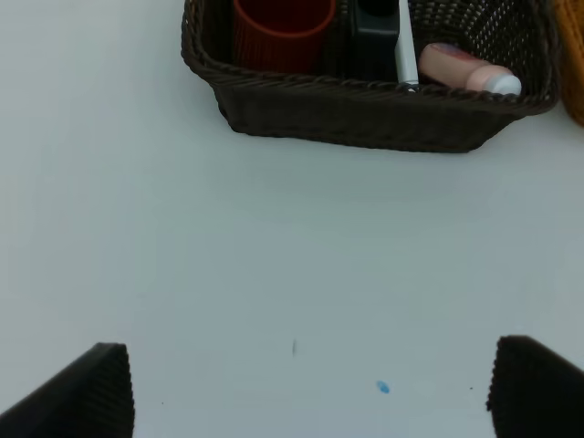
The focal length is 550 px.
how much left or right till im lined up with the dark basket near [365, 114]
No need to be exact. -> right by 5 centimeters
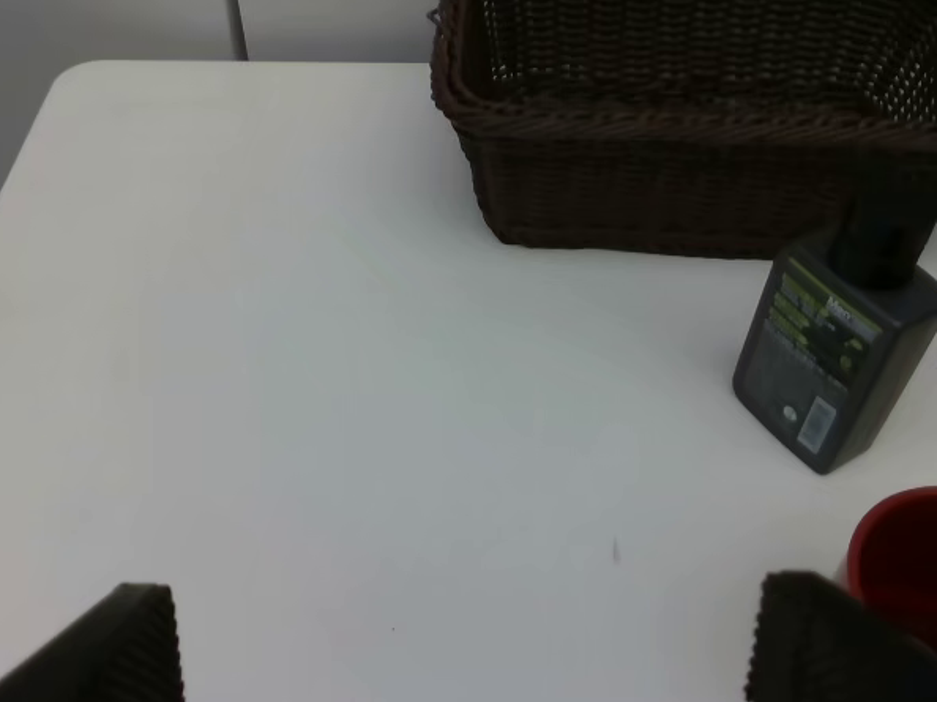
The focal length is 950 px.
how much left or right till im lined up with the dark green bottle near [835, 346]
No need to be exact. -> right by 17 centimeters
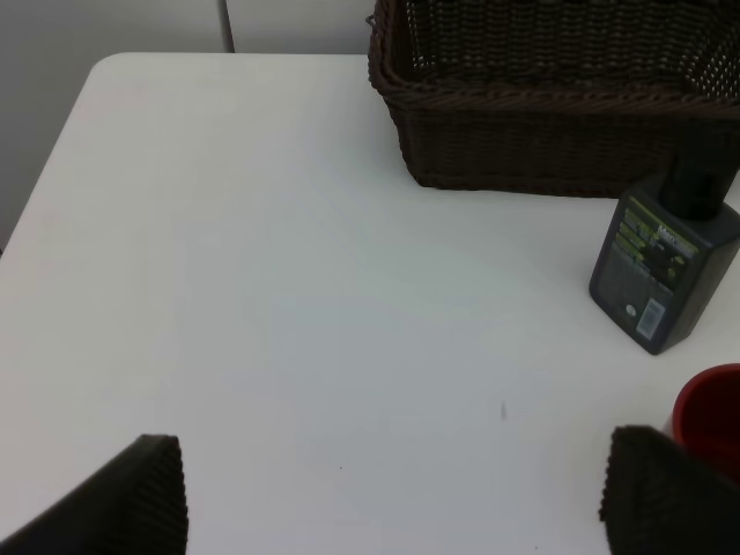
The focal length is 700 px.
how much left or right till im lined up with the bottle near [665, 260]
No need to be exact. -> right by 17 centimeters
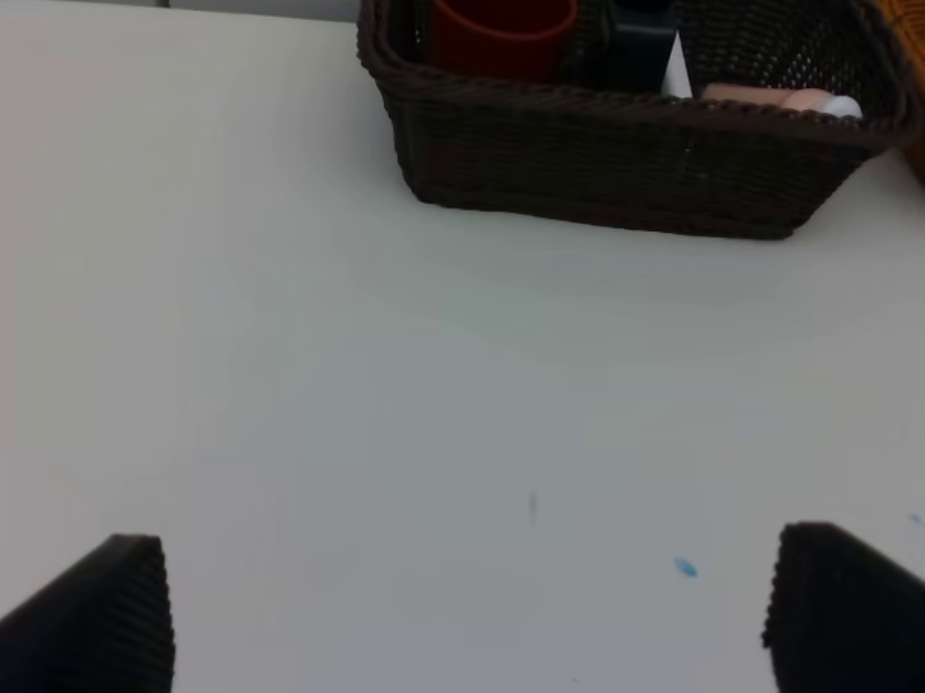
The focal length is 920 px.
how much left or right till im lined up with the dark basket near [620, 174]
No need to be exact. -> right by 9 centimeters
